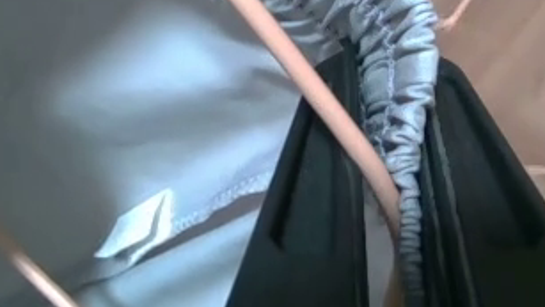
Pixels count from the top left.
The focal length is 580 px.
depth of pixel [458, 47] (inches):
20.0
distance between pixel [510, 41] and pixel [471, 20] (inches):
1.5
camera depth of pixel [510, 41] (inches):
19.0
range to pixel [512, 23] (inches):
18.7
